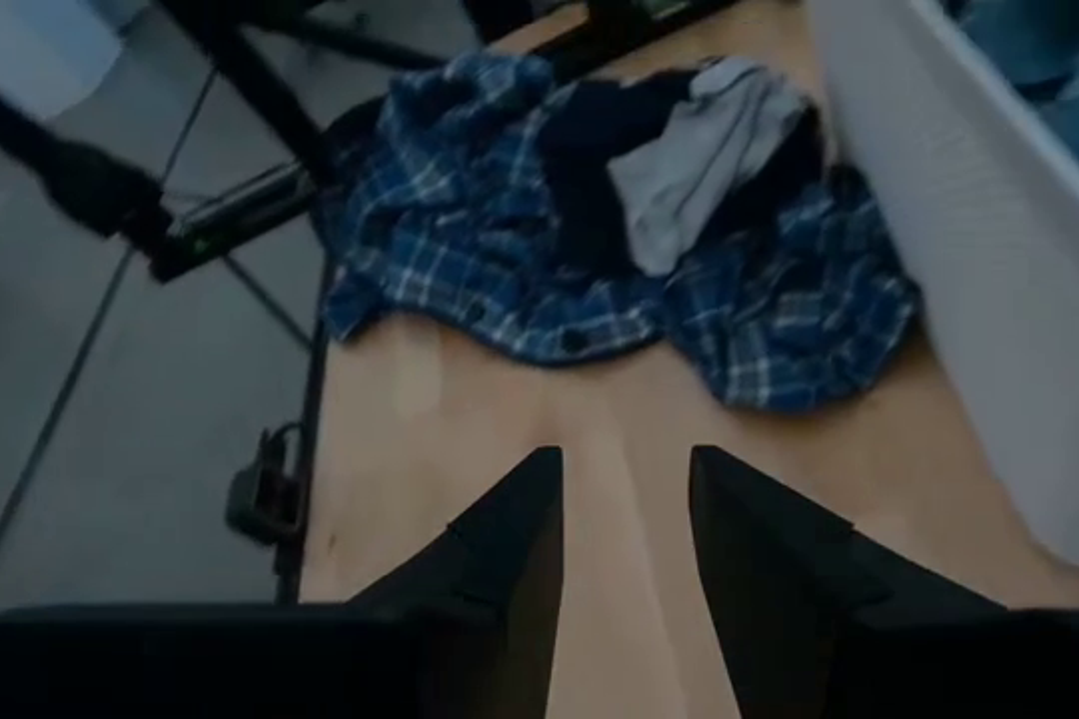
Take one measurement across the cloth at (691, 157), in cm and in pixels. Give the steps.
True size ≈ 13.0 cm
Edge pixels: (628, 231), (766, 73)
Size in pixels = √((766 − 628)² + (231 − 73)²) = 210 px
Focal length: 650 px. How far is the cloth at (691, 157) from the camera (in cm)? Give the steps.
Distance = focal length × true size ÷ size in pixels = 650 × 13.0 ÷ 210 = 40.2 cm
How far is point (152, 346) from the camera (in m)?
2.273
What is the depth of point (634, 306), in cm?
44.9
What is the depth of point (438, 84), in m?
0.514
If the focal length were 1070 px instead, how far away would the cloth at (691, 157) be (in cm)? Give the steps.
Distance = focal length × true size ÷ size in pixels = 1070 × 13.0 ÷ 210 = 66.2 cm
